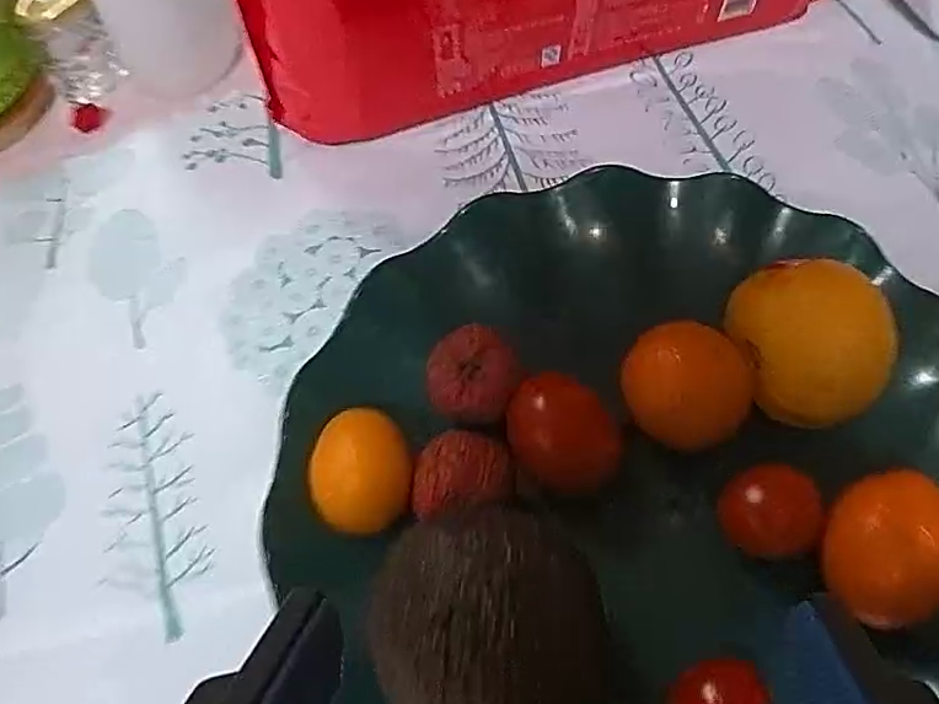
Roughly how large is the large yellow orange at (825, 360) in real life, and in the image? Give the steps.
Actual span ~ 5.2 cm
Edges: (782, 262), (850, 418)
Span in the image = sqrt((850 - 782)**2 + (418 - 262)**2) = 170 px
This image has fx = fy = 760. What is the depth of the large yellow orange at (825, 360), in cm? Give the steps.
Distance = focal length * actual span / span in the image = 760 * 5.2 / 170 = 23.2 cm
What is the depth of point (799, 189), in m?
0.298
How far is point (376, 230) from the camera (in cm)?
28.8
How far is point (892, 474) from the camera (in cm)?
20.4
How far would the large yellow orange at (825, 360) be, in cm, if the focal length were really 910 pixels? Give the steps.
Distance = focal length * actual span / span in the image = 910 * 5.2 / 170 = 27.8 cm
